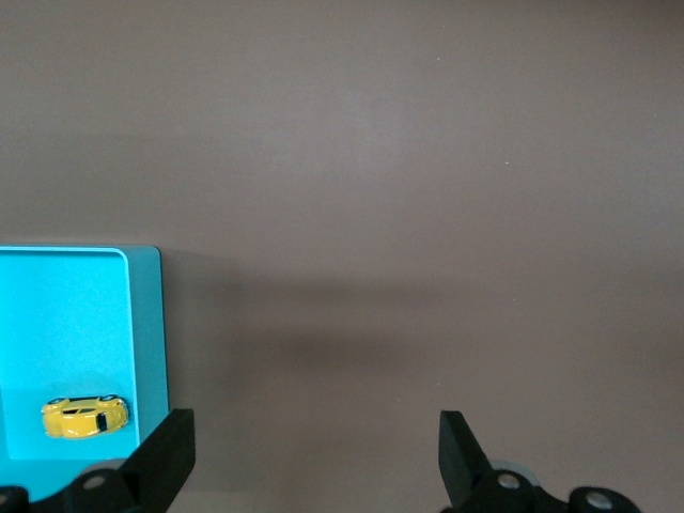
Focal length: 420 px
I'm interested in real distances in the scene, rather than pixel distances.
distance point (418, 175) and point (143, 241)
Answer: 359 millimeters
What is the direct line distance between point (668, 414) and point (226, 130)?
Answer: 708 millimeters
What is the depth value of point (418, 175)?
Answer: 518 millimeters
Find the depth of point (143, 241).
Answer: 528 millimeters
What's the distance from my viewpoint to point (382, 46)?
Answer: 492 millimeters
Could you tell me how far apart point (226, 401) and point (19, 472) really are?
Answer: 287 millimeters
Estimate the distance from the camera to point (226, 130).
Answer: 506 millimeters
